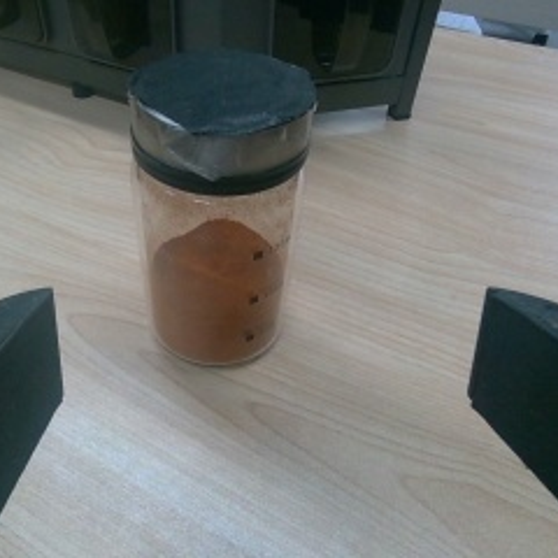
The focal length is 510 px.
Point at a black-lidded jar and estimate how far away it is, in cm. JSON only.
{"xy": [222, 101], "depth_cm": 14.5}
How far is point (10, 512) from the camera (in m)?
0.167
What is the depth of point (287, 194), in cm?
15.6
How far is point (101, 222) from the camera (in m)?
0.280
